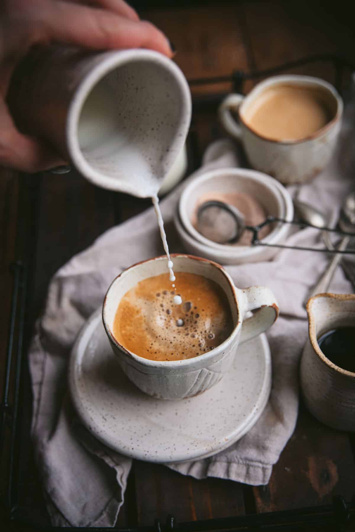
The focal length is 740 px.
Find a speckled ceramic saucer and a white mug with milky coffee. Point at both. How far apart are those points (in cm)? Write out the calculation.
Speckled ceramic saucer: at (165, 417), depth ≈ 52.4 cm
White mug with milky coffee: at (206, 362), depth ≈ 47.8 cm
Difference across the image ≈ 5.3 cm
Depth difference = 52.4 − 47.8 = 4.6 cm
Distance = √(difference across the image² + depth difference²) = √(5.3² + 4.6²) = 7.0 cm
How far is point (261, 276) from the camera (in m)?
0.61
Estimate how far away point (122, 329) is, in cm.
52.5
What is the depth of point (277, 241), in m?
0.61
